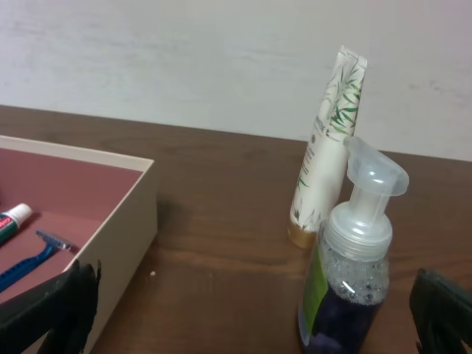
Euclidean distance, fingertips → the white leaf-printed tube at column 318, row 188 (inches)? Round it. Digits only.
9
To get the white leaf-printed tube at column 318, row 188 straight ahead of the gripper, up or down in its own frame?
down
